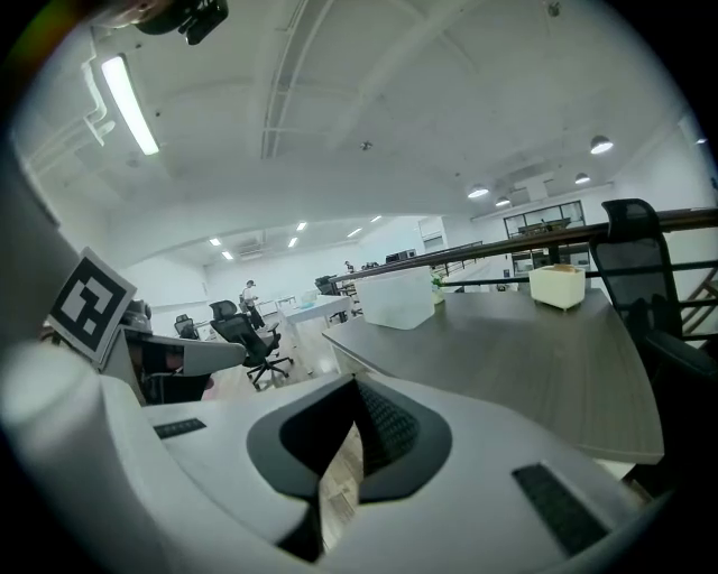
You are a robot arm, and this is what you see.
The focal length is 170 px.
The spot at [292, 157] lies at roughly 235.9 centimetres from the camera.
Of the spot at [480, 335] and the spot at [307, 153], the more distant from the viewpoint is the spot at [307, 153].
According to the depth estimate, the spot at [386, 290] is 69.4 centimetres from the camera.
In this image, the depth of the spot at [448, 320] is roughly 64.1 centimetres.
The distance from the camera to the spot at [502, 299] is 63.4 centimetres.
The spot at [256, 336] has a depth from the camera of 159.3 centimetres.
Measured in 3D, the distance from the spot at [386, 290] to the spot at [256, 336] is 157.9 centimetres.
